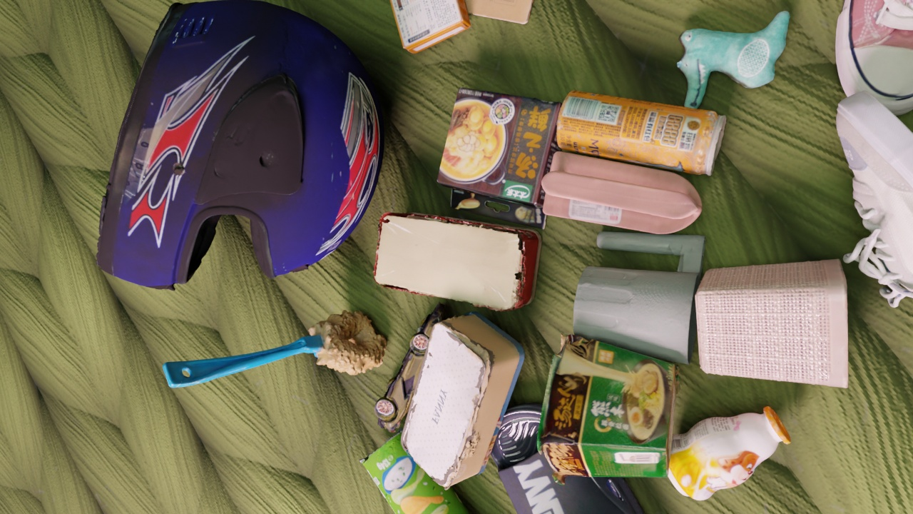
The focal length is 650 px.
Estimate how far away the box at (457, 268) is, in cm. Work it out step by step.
Opposite edges: (375, 248), (536, 274)
Physical size ≈ 17.2 cm
Size in pixels = √((536 - 375)² + (274 - 248)²) = 163 px
Distance from the camera = focal length · physical size / size in pixels = 650 · 17.2 / 163 = 68.6 cm
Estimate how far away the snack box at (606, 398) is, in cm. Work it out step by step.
Opposite edges: (595, 339), (595, 477)
Physical size ≈ 12.4 cm
Size in pixels = 477 - 339 = 138 px
Distance from the camera = focal length · physical size / size in pixels = 650 · 12.4 / 138 = 58.4 cm
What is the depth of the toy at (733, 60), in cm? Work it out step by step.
Opposite edges: (676, 65), (785, 44)
Physical size ≈ 10.1 cm
Size in pixels = √((785 - 676)² + (65 - 44)²) = 111 px
Distance from the camera = focal length · physical size / size in pixels = 650 · 10.1 / 111 = 59.1 cm
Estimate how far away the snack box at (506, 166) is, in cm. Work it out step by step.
Opposite edges: (509, 94), (489, 215)
Physical size ≈ 12.7 cm
Size in pixels = √((509 - 489)² + (215 - 94)²) = 123 px
Distance from the camera = focal length · physical size / size in pixels = 650 · 12.7 / 123 = 67.1 cm
